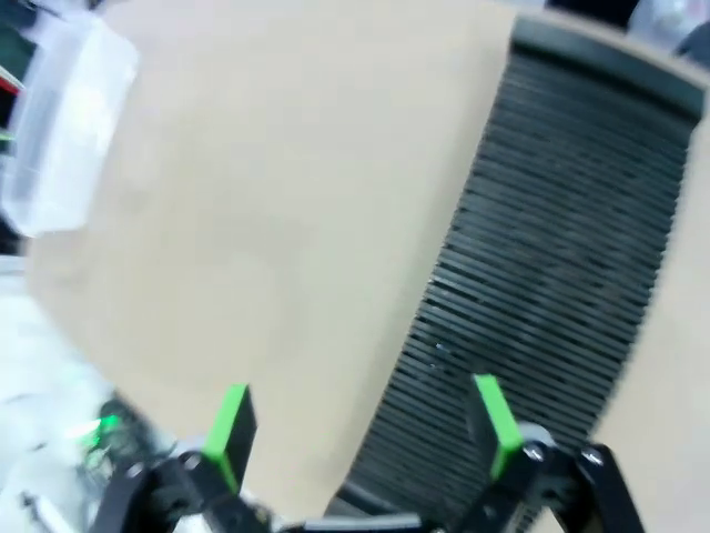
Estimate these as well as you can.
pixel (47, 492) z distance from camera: 30 inches
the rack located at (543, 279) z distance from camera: 11 inches
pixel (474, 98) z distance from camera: 13 inches
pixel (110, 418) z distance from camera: 26 inches
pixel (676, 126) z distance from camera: 9 inches
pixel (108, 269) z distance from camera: 19 inches
